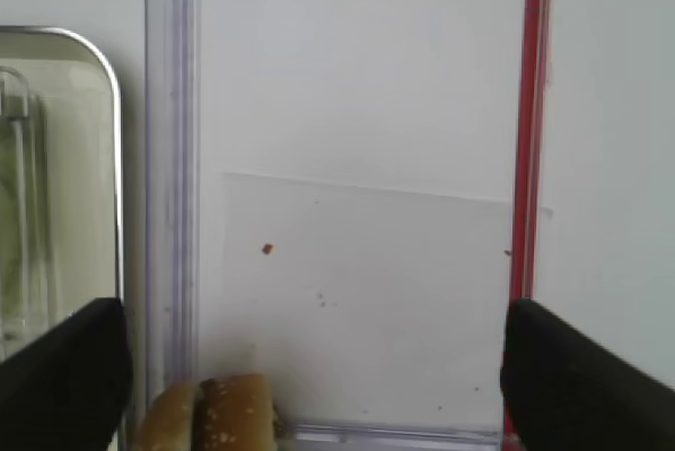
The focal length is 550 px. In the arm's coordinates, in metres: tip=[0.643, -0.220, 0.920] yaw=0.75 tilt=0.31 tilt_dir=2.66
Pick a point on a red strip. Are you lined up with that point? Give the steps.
Red strip: at (535, 42)
Spot straight below the gripper: (346, 231)
Error right in the image ≈ 0.085 m
Error up in the image ≈ 0.089 m
Image right, in the arm's axes = (cos(yaw), sin(yaw)) = (cos(0.75), sin(0.75)) = (0.732, 0.682)
Image up, in the arm's axes = (-sin(yaw), cos(yaw)) = (-0.682, 0.732)
Move = error right × image right + error up × image up = 0.085 × (0.732, 0.682) + 0.089 × (-0.682, 0.732) = (0.002, 0.123) m
Target = tip + move = (0.643, -0.220) + (0.002, 0.123) = (0.645, -0.097) m
Distance to move = √(0.002² + 0.123²) = 0.123 m
Lined up (within 0.02 m)? 0.123 ≥ 0.02, so no
